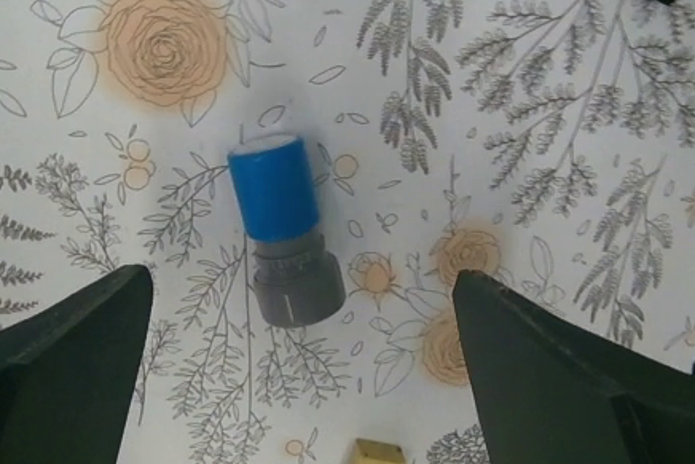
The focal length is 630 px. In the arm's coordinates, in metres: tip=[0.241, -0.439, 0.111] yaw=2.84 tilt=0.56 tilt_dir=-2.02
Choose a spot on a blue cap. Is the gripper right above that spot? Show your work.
Blue cap: at (271, 173)
Where the gripper would land: (285, 197)
Gap right in the picture ≈ -0.005 m
Gap up in the picture ≈ 0.008 m
Picture right, in the arm's axes = (cos(yaw), sin(yaw)) = (cos(2.84), sin(2.84)) = (-0.955, 0.297)
Picture up, in the arm's axes = (-sin(yaw), cos(yaw)) = (-0.297, -0.955)
Move = gap right × picture right + gap up × picture up = -0.005 × (-0.955, 0.297) + 0.008 × (-0.297, -0.955) = (0.002, -0.009) m
New position = tip + move = (0.241, -0.439) + (0.002, -0.009) = (0.243, -0.448) m
Length of the move = √(0.002² + (-0.009)²) = 0.009 m
Lined up (within 0.02 m)? 0.009 < 0.02, so yes
